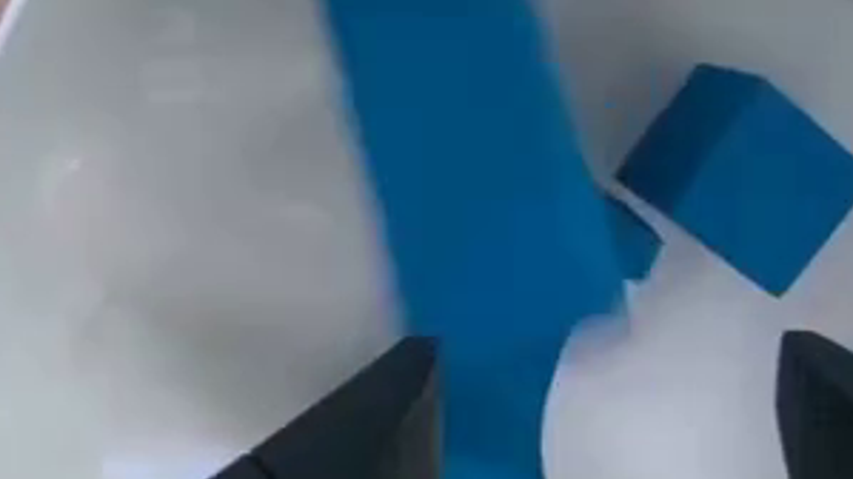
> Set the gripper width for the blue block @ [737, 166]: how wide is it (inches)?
It measures about 1.6 inches.
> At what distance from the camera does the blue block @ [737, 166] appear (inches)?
Approximately 6.5 inches.
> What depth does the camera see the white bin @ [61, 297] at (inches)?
Somewhere near 7.1 inches.
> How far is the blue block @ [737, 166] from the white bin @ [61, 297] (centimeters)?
approx 13.2 centimeters
